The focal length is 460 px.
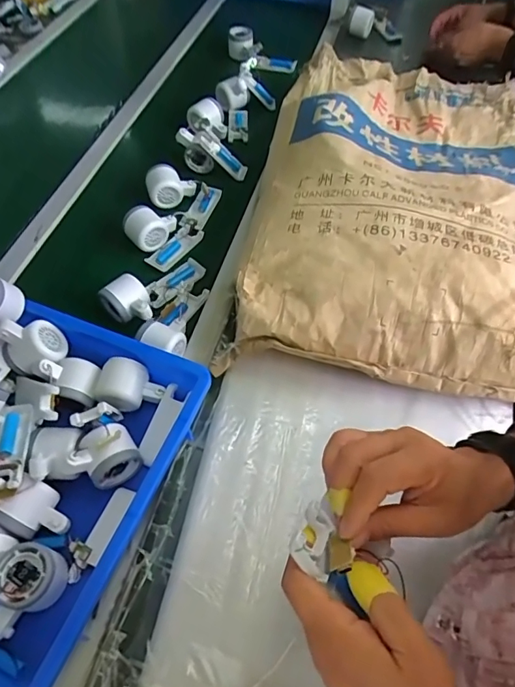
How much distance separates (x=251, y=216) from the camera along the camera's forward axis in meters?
0.762

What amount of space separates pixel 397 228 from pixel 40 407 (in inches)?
19.70

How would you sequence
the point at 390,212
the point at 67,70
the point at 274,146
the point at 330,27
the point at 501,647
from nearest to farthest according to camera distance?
the point at 501,647, the point at 390,212, the point at 274,146, the point at 330,27, the point at 67,70

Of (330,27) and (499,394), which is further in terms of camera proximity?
(330,27)

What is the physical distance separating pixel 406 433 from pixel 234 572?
0.297 meters

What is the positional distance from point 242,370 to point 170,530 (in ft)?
0.695

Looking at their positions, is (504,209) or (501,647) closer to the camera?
(501,647)

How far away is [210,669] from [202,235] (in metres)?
0.594

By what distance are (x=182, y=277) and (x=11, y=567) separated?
0.432m

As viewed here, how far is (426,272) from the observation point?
57.7cm

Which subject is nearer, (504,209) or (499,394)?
(499,394)

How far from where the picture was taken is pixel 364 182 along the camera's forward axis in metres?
0.655

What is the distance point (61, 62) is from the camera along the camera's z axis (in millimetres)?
1701

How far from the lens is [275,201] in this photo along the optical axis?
693mm

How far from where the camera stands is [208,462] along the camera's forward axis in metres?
0.561

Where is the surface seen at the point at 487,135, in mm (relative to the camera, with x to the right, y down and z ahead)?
(451, -407, 906)

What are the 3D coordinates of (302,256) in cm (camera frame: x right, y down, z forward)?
(5.9, -11.4, 60.6)

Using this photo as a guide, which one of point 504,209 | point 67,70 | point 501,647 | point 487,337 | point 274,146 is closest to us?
point 501,647

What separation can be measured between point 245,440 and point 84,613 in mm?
244

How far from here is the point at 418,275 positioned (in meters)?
0.575

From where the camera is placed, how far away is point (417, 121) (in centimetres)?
89.0

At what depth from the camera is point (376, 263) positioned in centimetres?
58.0

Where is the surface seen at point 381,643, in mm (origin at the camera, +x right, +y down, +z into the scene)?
(65, 157, 243)
